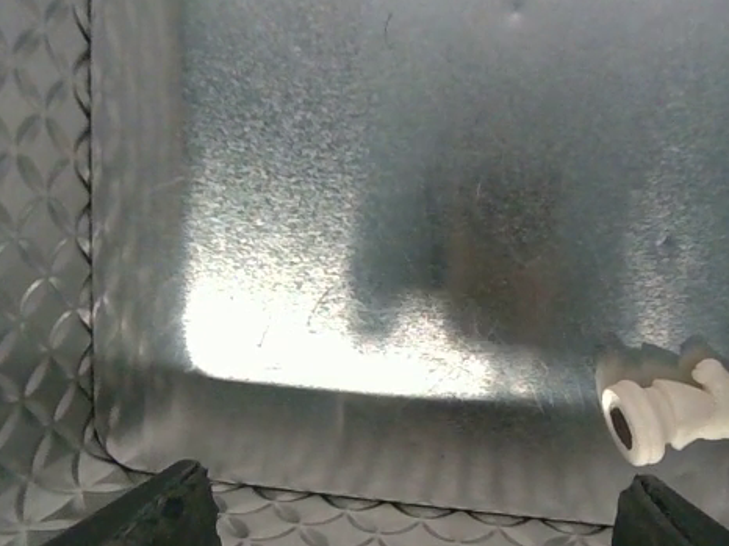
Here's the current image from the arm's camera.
Q: How much distance separates the camera from the surface at (576, 509) in centimeters? Leave out the unit.
A: 13.9
Q: Depth reading at the surface at (279, 154) in centimeters? Leave out the unit.
A: 14.4
Q: Camera distance of the surface at (549, 233) in centimeters? Leave out the unit.
A: 13.4
Q: I'm wondering how far the surface at (279, 154) is from the surface at (559, 285). In centimeters, please. Leave out the unit.
A: 7.1
Q: Tell me the distance between the surface at (485, 247) and the surface at (260, 518). In centimeters, please. Leave out the unit.
A: 8.0
Q: Let me know whether the surface at (485, 247) is farther from the camera than 30 cm. Reply YES or NO.
A: NO
